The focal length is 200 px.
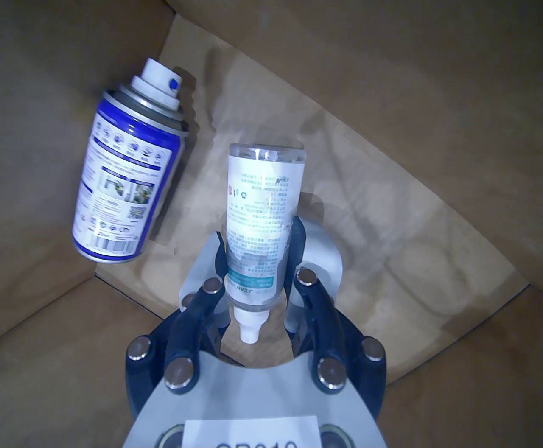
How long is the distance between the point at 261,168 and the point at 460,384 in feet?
0.768

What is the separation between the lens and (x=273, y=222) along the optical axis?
11.1cm

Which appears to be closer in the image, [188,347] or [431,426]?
[188,347]

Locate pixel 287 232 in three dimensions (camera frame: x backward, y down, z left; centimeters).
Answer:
(-11.2, 0.6, -1.1)

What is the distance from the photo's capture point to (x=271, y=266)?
0.368ft

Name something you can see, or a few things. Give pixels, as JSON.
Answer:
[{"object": "blue spray can", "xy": [127, 178]}, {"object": "cardboard box", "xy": [381, 190]}, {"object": "clear bottle", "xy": [263, 203]}]

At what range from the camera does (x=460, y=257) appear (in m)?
0.141

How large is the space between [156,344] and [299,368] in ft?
0.159

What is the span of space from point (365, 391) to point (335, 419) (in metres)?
0.012

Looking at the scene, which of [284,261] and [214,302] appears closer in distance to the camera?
[214,302]

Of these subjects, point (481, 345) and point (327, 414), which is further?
point (481, 345)

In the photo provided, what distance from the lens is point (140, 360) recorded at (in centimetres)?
6.3

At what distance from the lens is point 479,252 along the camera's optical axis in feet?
0.451

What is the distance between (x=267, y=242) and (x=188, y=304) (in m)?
0.048

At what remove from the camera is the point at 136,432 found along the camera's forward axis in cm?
4.9

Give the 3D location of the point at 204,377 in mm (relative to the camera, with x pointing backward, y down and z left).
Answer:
(-59, 45, 18)

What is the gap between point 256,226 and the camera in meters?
0.111

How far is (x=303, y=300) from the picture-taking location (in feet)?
0.264
